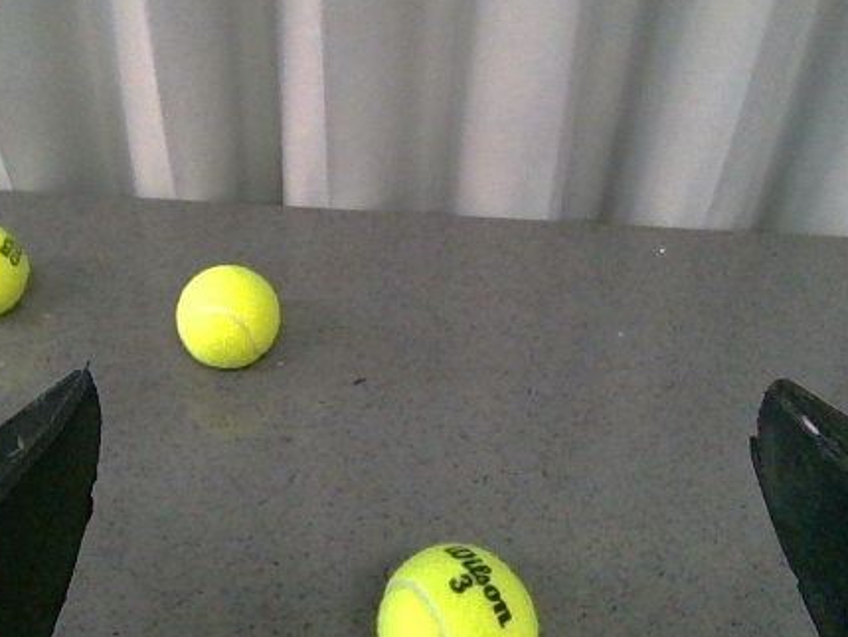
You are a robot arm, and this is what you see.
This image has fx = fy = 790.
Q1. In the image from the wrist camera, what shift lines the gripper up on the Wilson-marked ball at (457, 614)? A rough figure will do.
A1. right: 3cm; down: 22cm

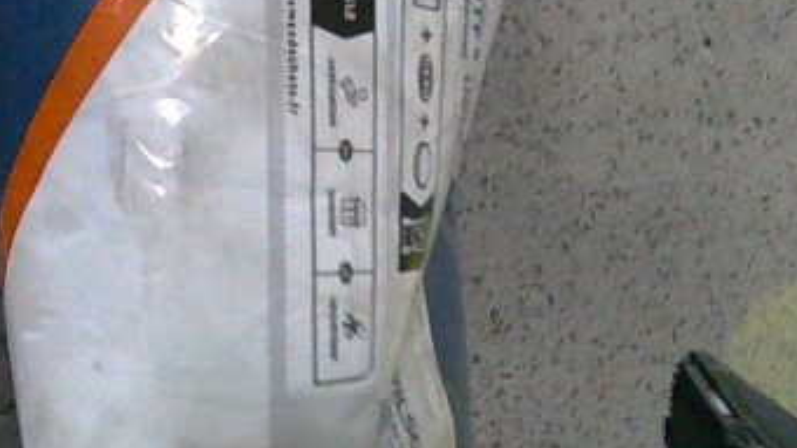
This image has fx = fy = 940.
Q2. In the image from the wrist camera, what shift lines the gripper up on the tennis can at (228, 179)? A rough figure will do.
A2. left: 1cm; up: 4cm

